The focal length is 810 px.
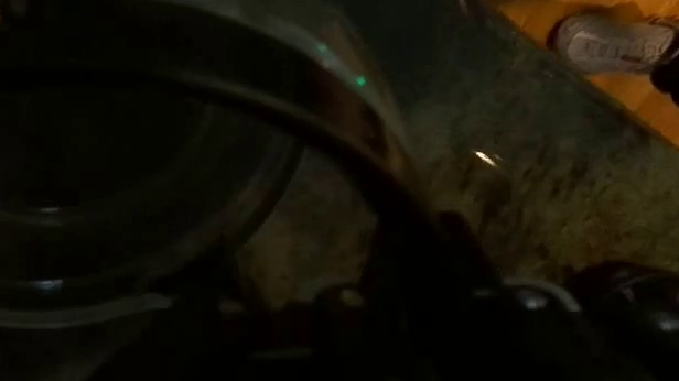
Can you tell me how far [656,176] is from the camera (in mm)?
464

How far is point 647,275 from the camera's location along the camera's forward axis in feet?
1.571

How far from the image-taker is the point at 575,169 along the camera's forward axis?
0.439 metres

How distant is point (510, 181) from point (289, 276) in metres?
0.125

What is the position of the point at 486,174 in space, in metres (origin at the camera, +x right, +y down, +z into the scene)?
(0.074, -0.008, 0.419)

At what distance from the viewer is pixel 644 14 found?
1637 mm

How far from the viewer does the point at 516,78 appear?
0.396 m

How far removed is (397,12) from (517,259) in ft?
0.557

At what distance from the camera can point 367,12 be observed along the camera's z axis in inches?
13.74

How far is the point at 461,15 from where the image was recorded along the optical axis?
36.6cm

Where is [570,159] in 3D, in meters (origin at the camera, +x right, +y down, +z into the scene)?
(0.119, -0.017, 0.435)

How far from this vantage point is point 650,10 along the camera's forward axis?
163.7 centimetres

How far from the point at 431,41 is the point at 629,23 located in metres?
1.256

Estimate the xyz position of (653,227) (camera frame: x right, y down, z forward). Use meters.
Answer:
(0.178, 0.021, 0.483)

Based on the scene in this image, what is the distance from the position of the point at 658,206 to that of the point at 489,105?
0.464 ft

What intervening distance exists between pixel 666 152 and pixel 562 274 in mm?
87

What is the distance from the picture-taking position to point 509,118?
0.406 m

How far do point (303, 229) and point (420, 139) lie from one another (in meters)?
0.071
